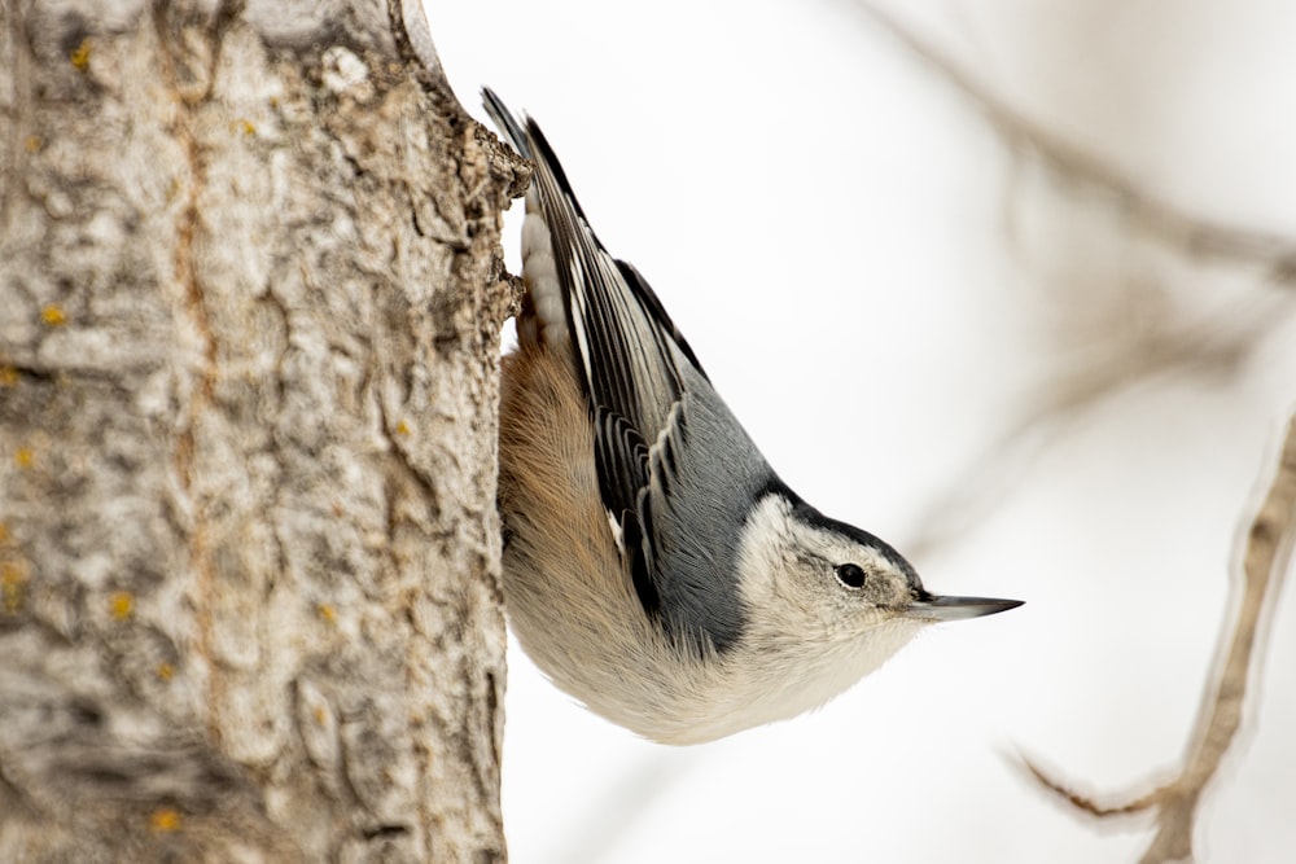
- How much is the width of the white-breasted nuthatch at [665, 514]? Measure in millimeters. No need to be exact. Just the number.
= 50
